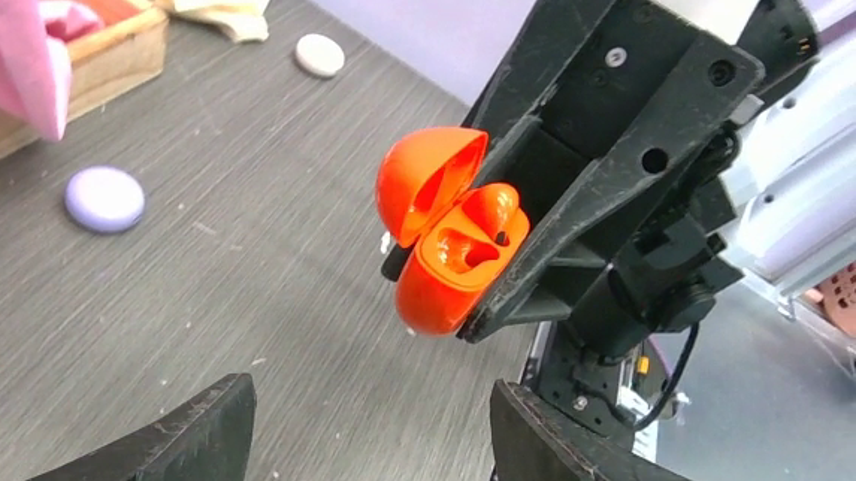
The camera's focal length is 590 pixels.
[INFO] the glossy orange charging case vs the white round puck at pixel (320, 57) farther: the white round puck
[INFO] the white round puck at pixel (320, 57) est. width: 2 in
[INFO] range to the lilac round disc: 15 in
